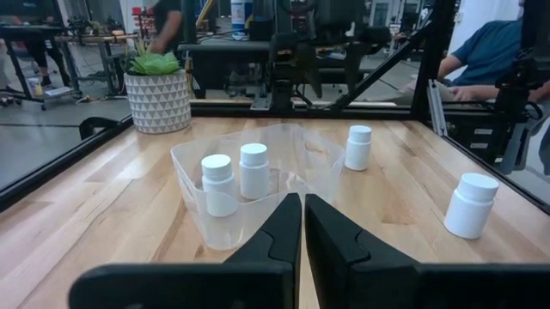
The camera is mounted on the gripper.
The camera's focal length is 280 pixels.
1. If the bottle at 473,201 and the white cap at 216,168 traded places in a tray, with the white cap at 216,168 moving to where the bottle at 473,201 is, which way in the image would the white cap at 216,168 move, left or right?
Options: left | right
right
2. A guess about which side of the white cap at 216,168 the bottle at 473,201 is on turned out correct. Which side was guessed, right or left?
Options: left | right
right
